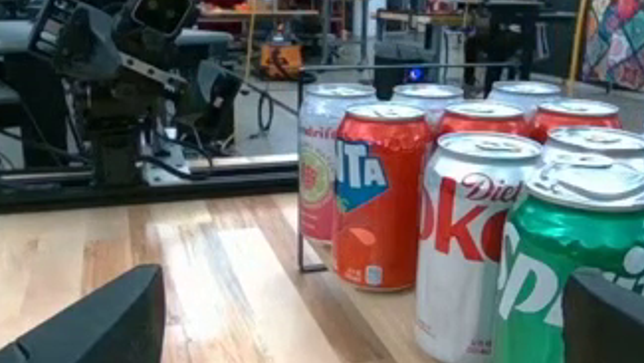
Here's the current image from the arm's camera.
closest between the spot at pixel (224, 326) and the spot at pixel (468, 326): spot at pixel (468, 326)
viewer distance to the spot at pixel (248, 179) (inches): 32.4
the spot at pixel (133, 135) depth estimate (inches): 29.8
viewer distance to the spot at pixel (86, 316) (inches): 3.2
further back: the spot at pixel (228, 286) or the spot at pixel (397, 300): spot at pixel (228, 286)
